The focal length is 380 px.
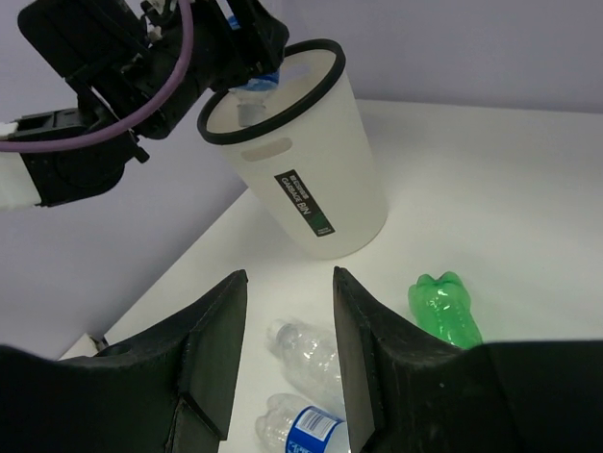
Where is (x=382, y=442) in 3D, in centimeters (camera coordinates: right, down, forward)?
(1.4, 3.8, 6.6)

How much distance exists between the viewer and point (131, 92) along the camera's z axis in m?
0.283

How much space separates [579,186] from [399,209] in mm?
224

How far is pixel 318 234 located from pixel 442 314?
0.197 meters

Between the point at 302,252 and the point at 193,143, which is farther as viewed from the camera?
the point at 193,143

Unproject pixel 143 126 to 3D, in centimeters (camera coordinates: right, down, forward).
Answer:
(-12.2, -7.7, 29.3)

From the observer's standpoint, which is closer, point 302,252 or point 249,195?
point 302,252

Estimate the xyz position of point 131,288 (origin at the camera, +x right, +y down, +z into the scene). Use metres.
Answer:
(-0.329, 0.119, 0.732)

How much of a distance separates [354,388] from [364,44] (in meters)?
0.767

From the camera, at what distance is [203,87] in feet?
1.080

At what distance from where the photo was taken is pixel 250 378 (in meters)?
0.480

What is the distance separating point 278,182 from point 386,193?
0.736 ft

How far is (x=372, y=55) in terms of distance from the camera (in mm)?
741

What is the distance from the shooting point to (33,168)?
0.269 meters

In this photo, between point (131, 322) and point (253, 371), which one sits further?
point (131, 322)

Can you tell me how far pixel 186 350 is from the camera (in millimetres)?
76

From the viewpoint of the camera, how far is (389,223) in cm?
55.7

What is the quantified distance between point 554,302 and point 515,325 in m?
0.047

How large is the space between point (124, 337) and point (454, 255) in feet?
1.783

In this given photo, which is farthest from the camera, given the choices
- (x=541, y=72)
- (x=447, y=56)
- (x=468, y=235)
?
(x=447, y=56)

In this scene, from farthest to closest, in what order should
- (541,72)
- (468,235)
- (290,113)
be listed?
(541,72)
(468,235)
(290,113)

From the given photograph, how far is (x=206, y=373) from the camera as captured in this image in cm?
8.6

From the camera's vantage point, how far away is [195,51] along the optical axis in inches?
12.41
